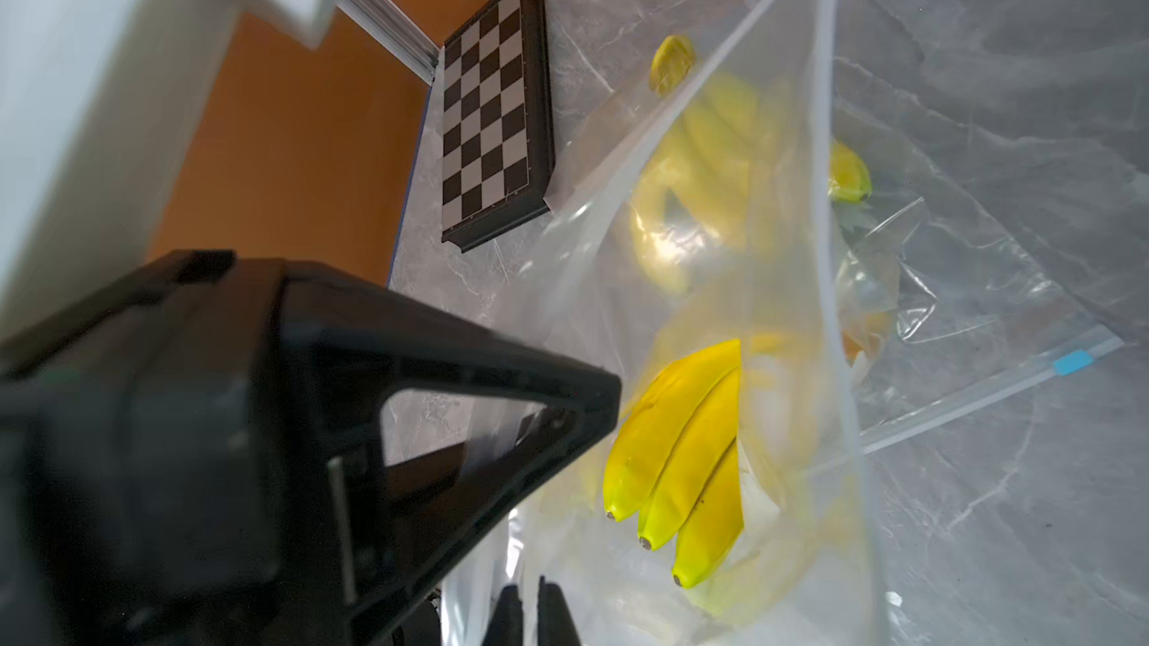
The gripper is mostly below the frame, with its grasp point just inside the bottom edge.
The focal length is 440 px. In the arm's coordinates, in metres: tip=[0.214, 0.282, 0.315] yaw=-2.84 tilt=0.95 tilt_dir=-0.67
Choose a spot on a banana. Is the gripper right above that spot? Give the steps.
Banana: pixel (659, 511)
Going straight down, the gripper lands at: (792, 526)
Error right in the image ≈ -0.050 m
Error up in the image ≈ 0.011 m
Image right, in the arm's axes = (cos(yaw), sin(yaw)) = (cos(-2.84), sin(-2.84)) = (-0.955, -0.297)
Image up, in the arm's axes = (-sin(yaw), cos(yaw)) = (0.297, -0.955)
Move = error right × image right + error up × image up = -0.050 × (-0.955, -0.297) + 0.011 × (0.297, -0.955) = (0.051, 0.004) m
Target = tip + move = (0.214, 0.282) + (0.051, 0.004) = (0.265, 0.286) m
Distance to move = √(0.051² + 0.004²) = 0.051 m
Lined up (within 0.02 m)? 0.051 ≥ 0.02, so no
